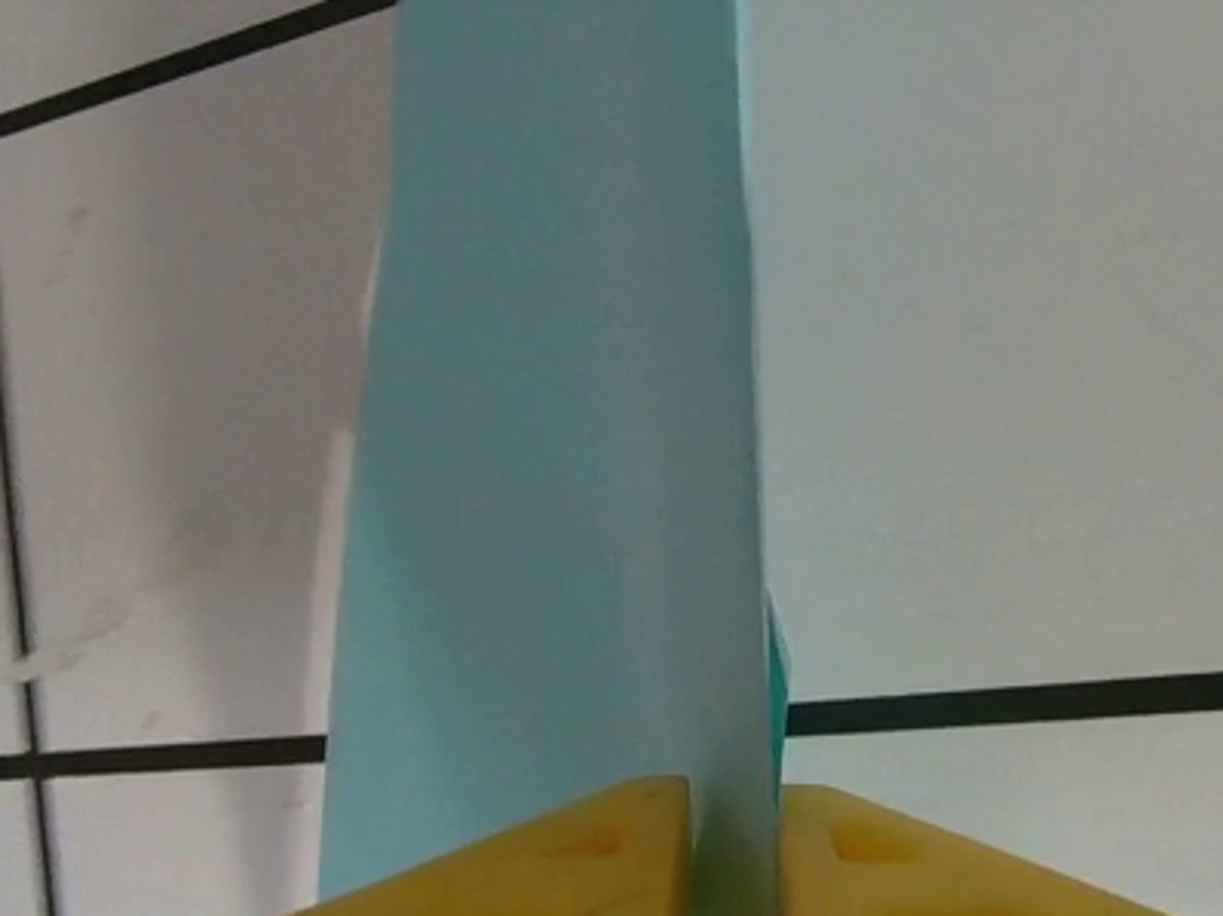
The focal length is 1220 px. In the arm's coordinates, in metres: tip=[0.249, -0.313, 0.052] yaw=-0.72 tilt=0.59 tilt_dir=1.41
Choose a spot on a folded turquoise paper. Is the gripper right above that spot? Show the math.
Folded turquoise paper: pixel (544, 271)
Going straight down, the gripper lands at: (860, 710)
Gap right in the image ≈ -0.038 m
Gap up in the image ≈ 0.051 m
Image right, in the arm's axes = (cos(yaw), sin(yaw)) = (cos(-0.72), sin(-0.72)) = (0.752, -0.659)
Image up, in the arm's axes = (-sin(yaw), cos(yaw)) = (0.659, 0.752)
Move = gap right * image right + gap up * image up = -0.038 * (0.752, -0.659) + 0.051 * (0.659, 0.752) = (0.005, 0.063) m
Goal = tip + move = (0.249, -0.313) + (0.005, 0.063) = (0.254, -0.250) m
Distance to move = sqrt(0.005^2 + 0.063^2) = 0.063 m
Lined up (within 0.02 m)? 0.063 >= 0.02, so no
